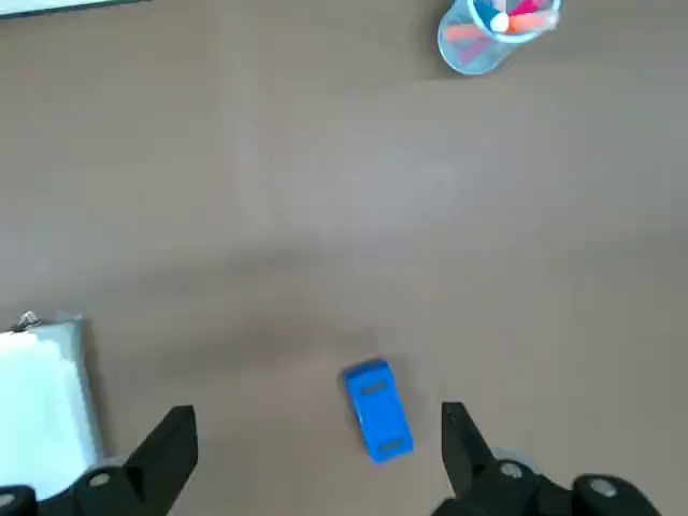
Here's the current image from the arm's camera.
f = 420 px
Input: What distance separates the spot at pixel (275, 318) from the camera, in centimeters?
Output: Roughly 48.6 centimeters from the viewpoint.
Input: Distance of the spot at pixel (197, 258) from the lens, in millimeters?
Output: About 474 millimeters from the camera.
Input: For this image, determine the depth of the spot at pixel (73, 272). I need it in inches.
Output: 18.4 inches.
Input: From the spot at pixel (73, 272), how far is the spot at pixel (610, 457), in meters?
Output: Roughly 0.691 meters.
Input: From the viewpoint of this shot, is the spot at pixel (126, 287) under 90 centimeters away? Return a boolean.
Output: True
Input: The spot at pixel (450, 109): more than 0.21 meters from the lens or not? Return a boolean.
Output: True
